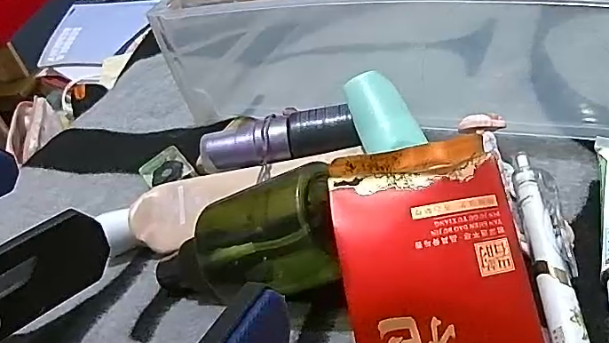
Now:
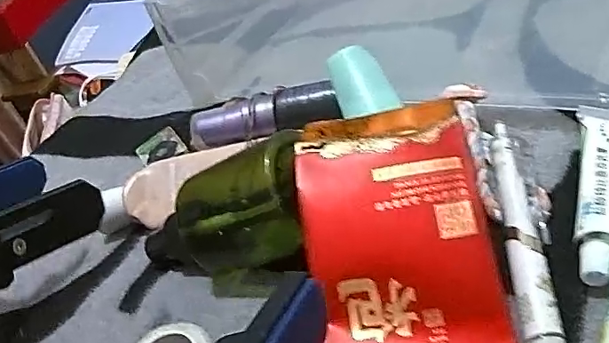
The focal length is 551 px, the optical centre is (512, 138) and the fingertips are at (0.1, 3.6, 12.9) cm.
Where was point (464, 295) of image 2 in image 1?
[503, 331]
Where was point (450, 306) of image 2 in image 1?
[489, 341]
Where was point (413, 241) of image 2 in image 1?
[453, 279]
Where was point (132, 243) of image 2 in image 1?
[139, 267]
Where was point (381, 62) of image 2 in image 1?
[399, 89]
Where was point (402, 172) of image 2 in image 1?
[440, 210]
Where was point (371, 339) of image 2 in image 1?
out of view
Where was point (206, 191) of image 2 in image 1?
[223, 220]
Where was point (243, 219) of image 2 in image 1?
[263, 249]
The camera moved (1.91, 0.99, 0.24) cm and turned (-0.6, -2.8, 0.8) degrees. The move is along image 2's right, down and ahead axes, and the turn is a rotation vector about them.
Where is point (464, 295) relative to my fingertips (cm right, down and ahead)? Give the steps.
Match in image 1: (503, 331)
Lens distortion: small
With the camera's turn undone = (503, 331) rotated by (0.6, 2.8, -0.8) degrees = (533, 325)
Disparity in x = 533 − 464 = 69 px
Pixels from centre = 533 − 512 = 21 px
Depth = (focal length × move right − pixels from centre × move ahead) ÷ disparity = (551 × 1.91 − 21 × 0.24) ÷ 69 = (1052.41 − 5.04) ÷ 69 = 1047.37 ÷ 69 = 15.2 cm
Right of the camera = (x − centre x) × depth ÷ focal length = (464 − 512) × 15.2 ÷ 551 = -1.3 cm
Down from the camera = (y − centre y) × depth ÷ focal length = (295 − 138) × 15.2 ÷ 551 = 4.3 cm
From the fingertips = (right, down, depth) − fingertips = (-1.3, 4.3, 15.2) − (0.1, 3.6, 12.9) = (-1.4, 0.7, 2.3) cm
Would closing now pinch that exact spot? no
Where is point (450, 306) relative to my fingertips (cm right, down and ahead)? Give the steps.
Match in image 1: (489, 341)
Lens distortion: small
With the camera's turn undone = (489, 341) rotated by (0.6, 2.8, -0.8) degrees = (519, 334)
Disparity in x = 519 − 450 = 69 px
Pixels from centre = 519 − 512 = 7 px
Depth = (focal length × move right − pixels from centre × move ahead) ÷ disparity = (551 × 1.91 − 7 × 0.24) ÷ 69 = (1052.41 − 1.68) ÷ 69 = 1050.73 ÷ 69 = 15.2 cm
Right of the camera ≈ -1.8 cm
Down from the camera ≈ 4.8 cm
From the fingertips = (right, down, depth) − fingertips = (-1.8, 4.8, 15.2) − (0.1, 3.6, 12.9) = (-1.9, 1.2, 2.3) cm
Would closing now pinch that exact spot? no
